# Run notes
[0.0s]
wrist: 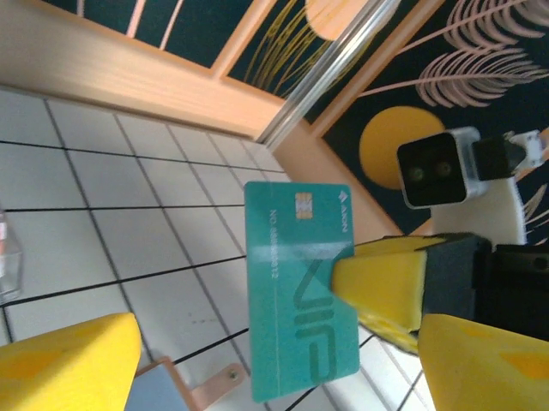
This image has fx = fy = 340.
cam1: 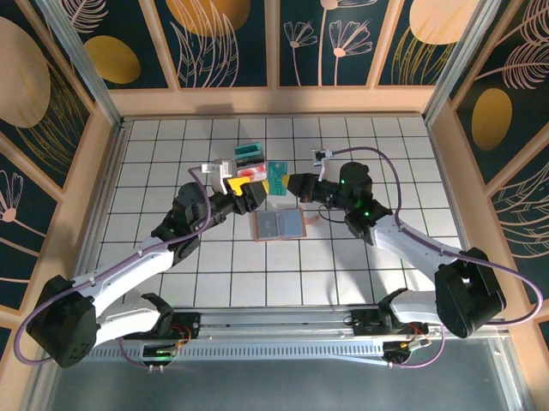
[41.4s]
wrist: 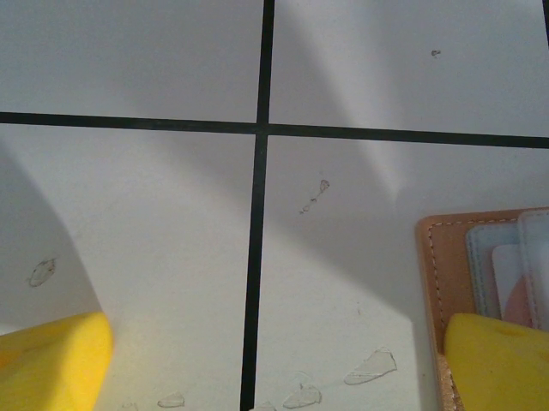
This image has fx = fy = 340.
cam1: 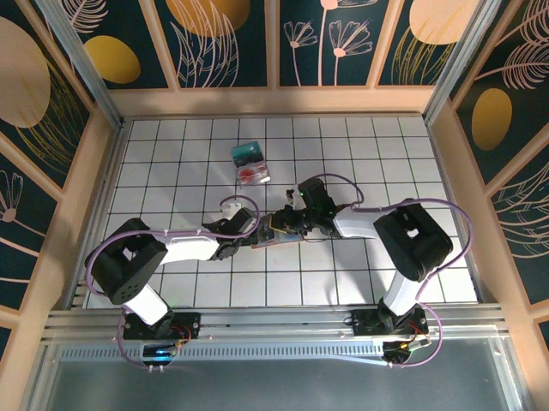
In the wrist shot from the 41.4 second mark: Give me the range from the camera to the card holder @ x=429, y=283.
10cm from the camera.
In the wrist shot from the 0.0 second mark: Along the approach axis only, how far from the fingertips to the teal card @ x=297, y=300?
Something like 4cm.
